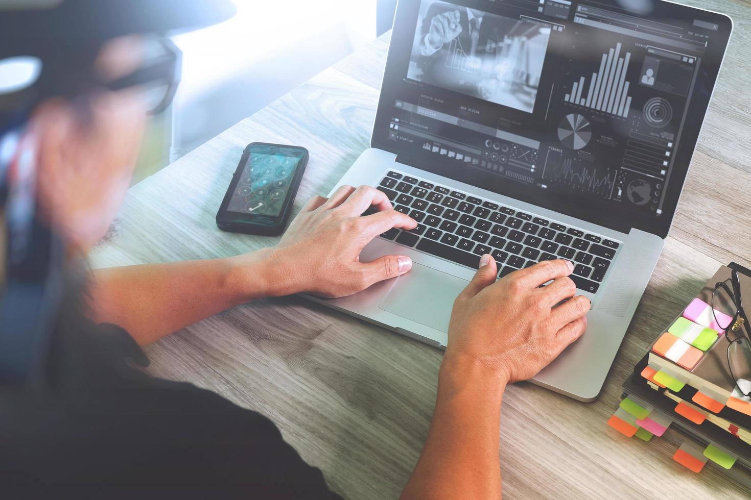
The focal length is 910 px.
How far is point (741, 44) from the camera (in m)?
1.21
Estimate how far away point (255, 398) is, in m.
0.81
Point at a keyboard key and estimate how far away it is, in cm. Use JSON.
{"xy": [449, 253], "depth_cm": 92.7}
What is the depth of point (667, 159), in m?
0.91
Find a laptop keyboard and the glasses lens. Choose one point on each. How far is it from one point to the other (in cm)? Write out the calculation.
Laptop keyboard: at (492, 231), depth ≈ 94.1 cm
Glasses lens: at (724, 305), depth ≈ 80.0 cm
Offset across the image ≈ 19.8 cm
Depth offset = 94.1 − 80.0 = 14.1 cm
Straight-line distance = √(offset across the image² + depth offset²) = √(19.8² + 14.1²) = 24.3 cm
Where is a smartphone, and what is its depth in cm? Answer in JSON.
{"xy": [263, 189], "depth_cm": 98.8}
